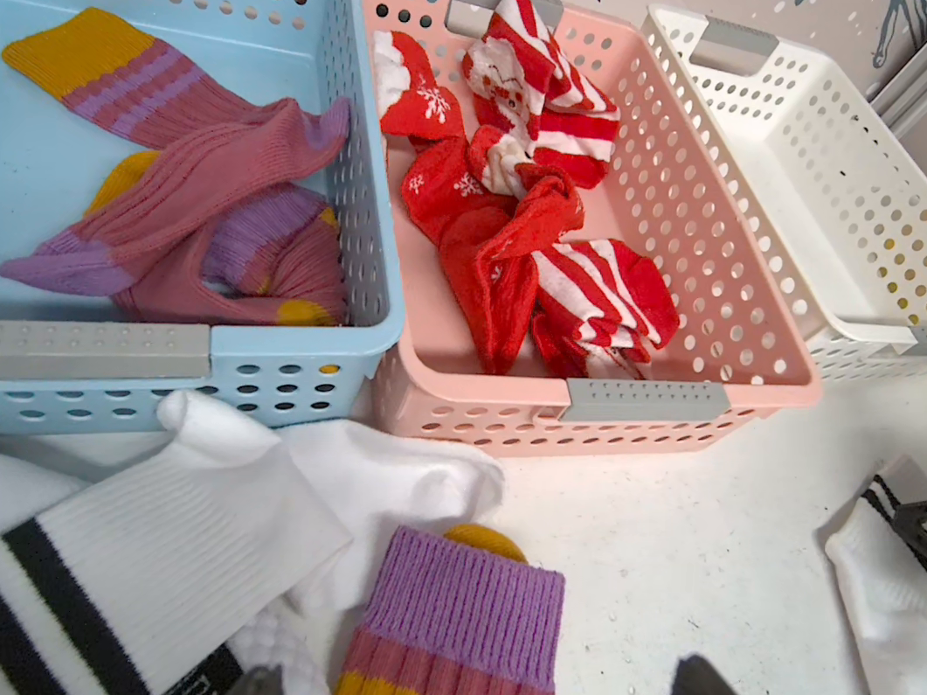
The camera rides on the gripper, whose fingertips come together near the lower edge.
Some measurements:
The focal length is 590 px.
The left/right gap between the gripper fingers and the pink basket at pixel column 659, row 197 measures 5.0 inches to the right.
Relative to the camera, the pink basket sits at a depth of 15.5 inches.
